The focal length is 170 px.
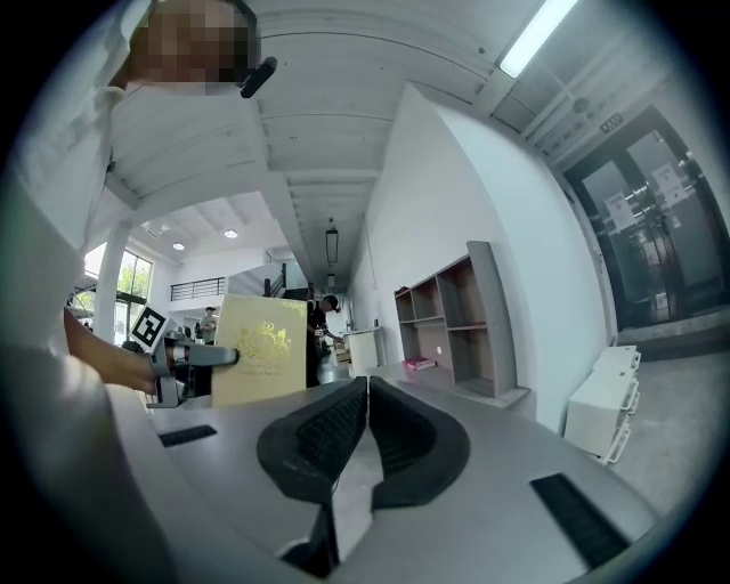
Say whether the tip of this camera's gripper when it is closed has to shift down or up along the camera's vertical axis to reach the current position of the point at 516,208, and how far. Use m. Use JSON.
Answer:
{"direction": "up", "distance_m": 0.365}

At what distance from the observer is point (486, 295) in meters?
0.566

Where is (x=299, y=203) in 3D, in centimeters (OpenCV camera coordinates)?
(-100.9, -130.1, 227.8)

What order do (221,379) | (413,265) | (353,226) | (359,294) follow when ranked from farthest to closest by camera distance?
(359,294), (353,226), (413,265), (221,379)

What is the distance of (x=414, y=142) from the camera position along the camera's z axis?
3.423ft

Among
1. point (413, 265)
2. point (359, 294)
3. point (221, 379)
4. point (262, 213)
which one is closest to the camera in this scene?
point (221, 379)

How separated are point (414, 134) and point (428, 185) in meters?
0.500

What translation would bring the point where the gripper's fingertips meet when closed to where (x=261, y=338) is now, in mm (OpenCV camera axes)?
(-173, 25, 153)

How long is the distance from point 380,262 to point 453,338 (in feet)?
5.026

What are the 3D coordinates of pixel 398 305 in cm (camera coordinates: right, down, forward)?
(25.5, 11.0, 141.4)

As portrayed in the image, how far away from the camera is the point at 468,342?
78.2 centimetres

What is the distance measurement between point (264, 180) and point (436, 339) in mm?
2301

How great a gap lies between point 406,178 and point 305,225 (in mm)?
2092

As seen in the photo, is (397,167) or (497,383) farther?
(397,167)

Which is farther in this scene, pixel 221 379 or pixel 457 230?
pixel 457 230

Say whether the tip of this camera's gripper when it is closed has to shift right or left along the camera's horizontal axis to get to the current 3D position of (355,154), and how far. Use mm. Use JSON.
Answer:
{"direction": "left", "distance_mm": 137}

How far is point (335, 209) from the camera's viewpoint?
100.41 inches

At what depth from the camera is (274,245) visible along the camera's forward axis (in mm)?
6190

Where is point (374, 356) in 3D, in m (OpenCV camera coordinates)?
(0.081, 0.783, 2.013)

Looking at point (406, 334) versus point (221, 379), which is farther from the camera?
point (406, 334)

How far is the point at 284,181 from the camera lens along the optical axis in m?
1.680

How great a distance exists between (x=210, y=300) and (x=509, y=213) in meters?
8.107

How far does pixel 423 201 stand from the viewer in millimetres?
1088

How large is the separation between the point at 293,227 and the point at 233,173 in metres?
1.249

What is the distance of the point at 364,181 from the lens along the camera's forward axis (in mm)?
2101

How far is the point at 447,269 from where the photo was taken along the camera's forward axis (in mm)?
760

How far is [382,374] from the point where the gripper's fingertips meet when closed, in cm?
118.0
